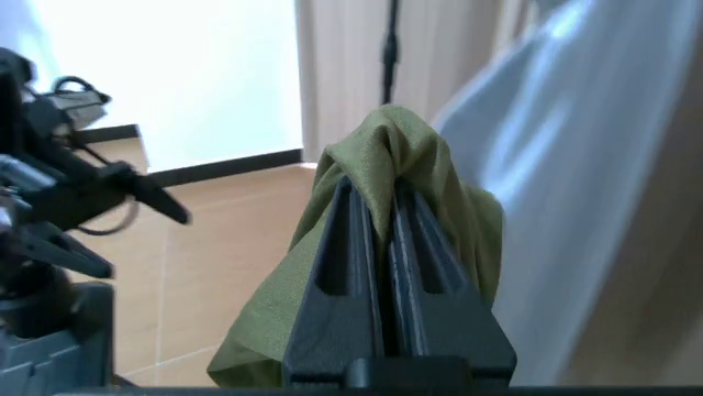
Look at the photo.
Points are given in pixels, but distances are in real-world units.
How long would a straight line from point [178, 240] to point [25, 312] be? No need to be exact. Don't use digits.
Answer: one hundred seven centimetres
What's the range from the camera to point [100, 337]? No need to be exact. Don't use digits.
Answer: fifty centimetres
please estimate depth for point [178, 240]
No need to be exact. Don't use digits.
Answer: one hundred forty-eight centimetres
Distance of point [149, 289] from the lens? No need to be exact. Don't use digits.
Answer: one hundred twenty-five centimetres
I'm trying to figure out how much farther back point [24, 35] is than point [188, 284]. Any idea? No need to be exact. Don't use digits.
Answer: fifty-two centimetres
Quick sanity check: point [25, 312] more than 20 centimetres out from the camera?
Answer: yes
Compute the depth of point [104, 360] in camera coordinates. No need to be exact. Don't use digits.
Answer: forty-seven centimetres
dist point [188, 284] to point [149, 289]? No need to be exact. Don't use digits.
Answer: thirteen centimetres
